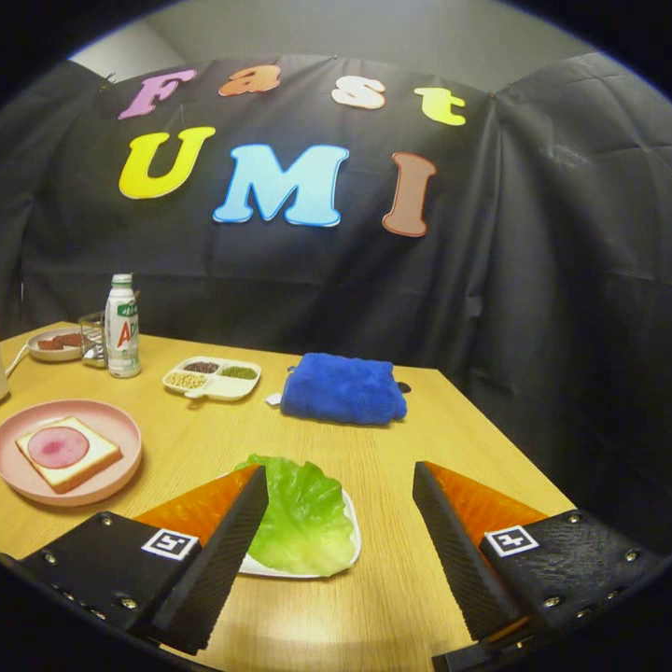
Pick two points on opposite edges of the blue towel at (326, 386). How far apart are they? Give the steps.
True size ≈ 17.9 cm
Opposite edges: (286, 382), (401, 396)
Apparent size = √((401 - 286)² + (396 - 382)²) = 116 px
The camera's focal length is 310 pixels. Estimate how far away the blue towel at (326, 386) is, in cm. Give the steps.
Depth = focal length · true size / apparent size = 310 · 17.9 / 116 = 47.8 cm
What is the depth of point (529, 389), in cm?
65.8
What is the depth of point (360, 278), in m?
0.839
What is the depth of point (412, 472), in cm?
33.8
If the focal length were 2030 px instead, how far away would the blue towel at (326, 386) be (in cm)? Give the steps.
Depth = focal length · true size / apparent size = 2030 · 17.9 / 116 = 313.2 cm
